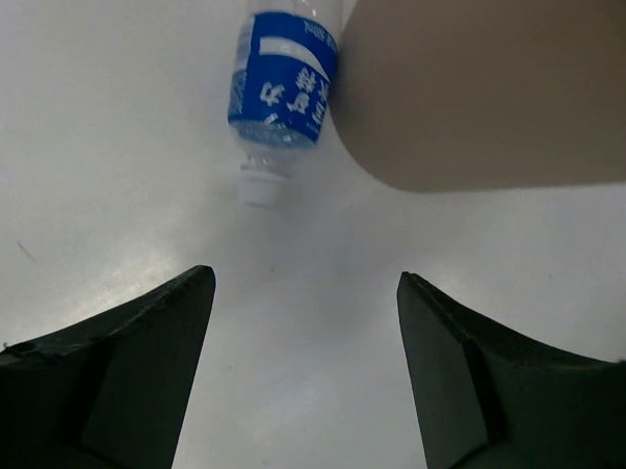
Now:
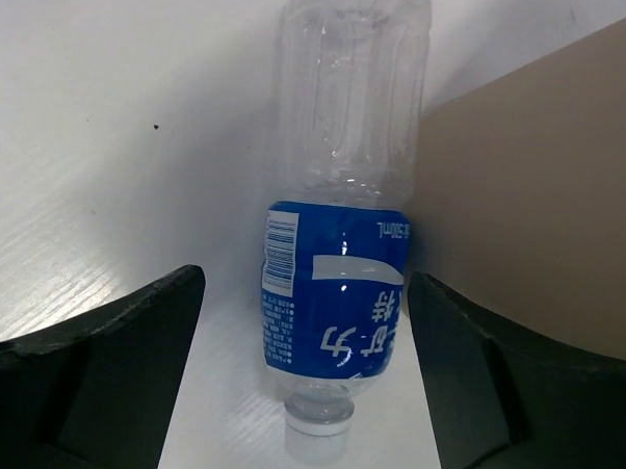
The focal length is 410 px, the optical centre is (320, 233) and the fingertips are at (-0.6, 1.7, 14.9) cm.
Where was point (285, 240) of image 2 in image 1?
[247, 35]
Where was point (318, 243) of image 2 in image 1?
[265, 32]
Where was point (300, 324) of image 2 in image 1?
[248, 85]
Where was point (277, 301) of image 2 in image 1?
[238, 75]
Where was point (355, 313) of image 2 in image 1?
[284, 77]
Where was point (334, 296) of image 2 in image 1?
[271, 64]
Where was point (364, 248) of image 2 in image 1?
[292, 33]
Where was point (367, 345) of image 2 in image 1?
[291, 101]
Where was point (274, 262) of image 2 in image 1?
[238, 50]
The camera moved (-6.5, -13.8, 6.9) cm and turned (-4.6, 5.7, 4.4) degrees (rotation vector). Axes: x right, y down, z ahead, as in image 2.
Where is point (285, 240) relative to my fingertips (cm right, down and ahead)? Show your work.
In image 1: (247, 35)
Lens distortion: small
Corrected for the turn = (247, 35) rotated by (4.6, -5.7, -4.4) degrees = (182, -5)
Parallax in y = -5 − 240 = -245 px
Pixels from centre = -5 − 233 = -238 px
Depth = (focal length × move down − pixels from centre × move ahead) ÷ parallax = (410 × (-13.8) − (-238) × 6.9) ÷ (-245) = (-5658 − (-1642.2)) ÷ (-245) = -4015.8 ÷ (-245) = 16.4 cm
Right of the camera = (x − centre x) × depth ÷ focal length = (285 − 320) × 16.4 ÷ 410 = -1.4 cm
Down from the camera = (y − centre y) × depth ÷ focal length = (240 − 233) × 16.4 ÷ 410 = 0.3 cm
From the fingertips = (right, down, depth) − fingertips = (-1.4, 0.3, 16.4) − (-0.6, 1.7, 14.9) = (-0.8, -1.4, 1.5) cm
Between the fingers? no
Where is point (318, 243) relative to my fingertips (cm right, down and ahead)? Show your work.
In image 1: (265, 32)
Lens distortion: small
Corrected for the turn = (265, 32) rotated by (4.6, -5.7, -4.4) degrees = (202, -9)
Parallax in y = -9 − 243 = -252 px
Pixels from centre = -9 − 233 = -242 px
Depth = (focal length × move down − pixels from centre × move ahead) ÷ parallax = (410 × (-13.8) − (-242) × 6.9) ÷ (-252) = (-5658 − (-1669.8)) ÷ (-252) = -3988.2 ÷ (-252) = 15.8 cm
Right of the camera = (x − centre x) × depth ÷ focal length = (318 − 320) × 15.8 ÷ 410 = -0.1 cm
Down from the camera = (y − centre y) × depth ÷ focal length = (243 − 233) × 15.8 ÷ 410 = 0.4 cm
From the fingertips = (right, down, depth) − fingertips = (-0.1, 0.4, 15.8) − (-0.6, 1.7, 14.9) = (0.5, -1.3, 0.9) cm
Between the fingers? no
